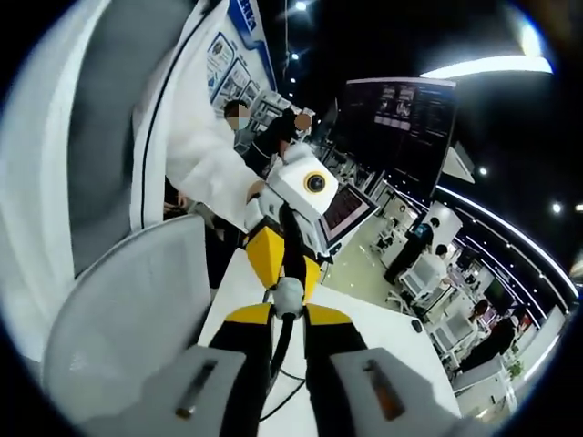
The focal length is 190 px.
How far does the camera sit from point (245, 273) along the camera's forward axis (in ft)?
1.901

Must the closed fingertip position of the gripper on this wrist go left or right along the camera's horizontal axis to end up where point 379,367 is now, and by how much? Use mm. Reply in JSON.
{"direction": "right", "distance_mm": 25}

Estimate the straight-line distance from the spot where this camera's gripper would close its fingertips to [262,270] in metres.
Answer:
0.036

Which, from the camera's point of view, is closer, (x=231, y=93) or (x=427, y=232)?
(x=231, y=93)

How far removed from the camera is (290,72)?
342.0 centimetres

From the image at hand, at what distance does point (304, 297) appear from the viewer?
13.5 cm

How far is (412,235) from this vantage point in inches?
117.83

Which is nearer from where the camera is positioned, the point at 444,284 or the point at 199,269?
the point at 199,269

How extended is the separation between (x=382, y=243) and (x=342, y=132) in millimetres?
4115

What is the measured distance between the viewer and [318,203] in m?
0.230

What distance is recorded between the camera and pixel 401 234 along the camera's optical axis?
3717 millimetres

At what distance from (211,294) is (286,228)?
40.1 centimetres

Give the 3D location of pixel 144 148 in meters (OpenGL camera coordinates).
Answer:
(-0.185, 0.088, -0.175)

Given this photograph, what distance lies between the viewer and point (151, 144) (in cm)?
18.6

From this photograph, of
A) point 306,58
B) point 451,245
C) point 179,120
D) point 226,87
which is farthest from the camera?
point 451,245

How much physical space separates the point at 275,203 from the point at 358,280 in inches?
110.85

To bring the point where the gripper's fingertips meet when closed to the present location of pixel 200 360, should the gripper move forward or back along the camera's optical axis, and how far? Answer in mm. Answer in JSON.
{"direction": "back", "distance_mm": 79}

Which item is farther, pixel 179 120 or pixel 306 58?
pixel 306 58

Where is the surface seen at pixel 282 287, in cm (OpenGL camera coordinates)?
(-0.6, -4.5, -12.1)

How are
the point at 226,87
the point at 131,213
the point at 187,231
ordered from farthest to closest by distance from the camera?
the point at 226,87 > the point at 187,231 > the point at 131,213

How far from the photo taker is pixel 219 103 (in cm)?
219.0

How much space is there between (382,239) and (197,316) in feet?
15.265

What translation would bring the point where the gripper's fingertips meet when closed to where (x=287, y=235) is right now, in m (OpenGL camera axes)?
(-0.009, 0.044, -0.079)

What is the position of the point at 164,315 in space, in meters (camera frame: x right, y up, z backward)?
(-0.220, -0.166, -0.245)

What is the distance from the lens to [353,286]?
245.7 centimetres

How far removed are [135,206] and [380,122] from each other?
29.16 inches

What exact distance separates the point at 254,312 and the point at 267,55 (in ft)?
11.973
